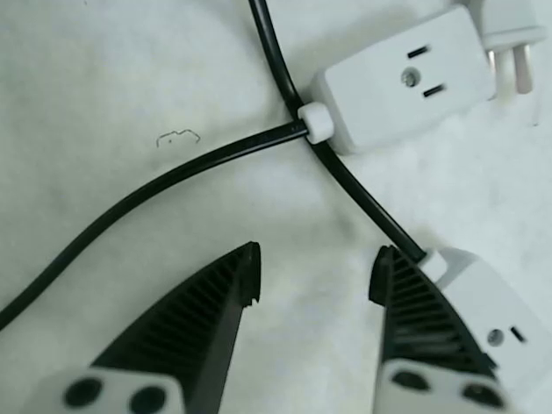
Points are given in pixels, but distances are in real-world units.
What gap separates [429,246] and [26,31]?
0.152 meters

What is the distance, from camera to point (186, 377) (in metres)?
0.077

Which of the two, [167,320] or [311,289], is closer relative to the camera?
[167,320]

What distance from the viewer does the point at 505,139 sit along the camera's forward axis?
0.143 metres

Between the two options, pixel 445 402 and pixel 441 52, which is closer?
pixel 445 402

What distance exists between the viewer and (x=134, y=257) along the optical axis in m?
0.133

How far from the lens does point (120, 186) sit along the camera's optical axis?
0.429ft

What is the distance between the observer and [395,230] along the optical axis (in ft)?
0.427

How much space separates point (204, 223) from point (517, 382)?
0.113 meters

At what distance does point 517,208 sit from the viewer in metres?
0.146

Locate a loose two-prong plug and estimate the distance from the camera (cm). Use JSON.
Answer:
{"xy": [515, 51], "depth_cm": 13.5}

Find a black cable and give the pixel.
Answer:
(172, 181)

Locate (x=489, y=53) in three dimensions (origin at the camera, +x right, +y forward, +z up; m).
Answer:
(0.069, 0.130, 0.050)

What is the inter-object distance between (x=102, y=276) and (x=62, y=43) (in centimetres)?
7.6

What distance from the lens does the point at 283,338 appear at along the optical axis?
0.460 feet

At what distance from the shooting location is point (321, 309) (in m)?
0.141

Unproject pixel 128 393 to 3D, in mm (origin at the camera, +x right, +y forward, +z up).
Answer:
(-26, 70, -32)

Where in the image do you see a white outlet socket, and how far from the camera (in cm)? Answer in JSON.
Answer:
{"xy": [408, 80], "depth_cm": 12.0}

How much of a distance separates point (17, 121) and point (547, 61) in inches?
7.15
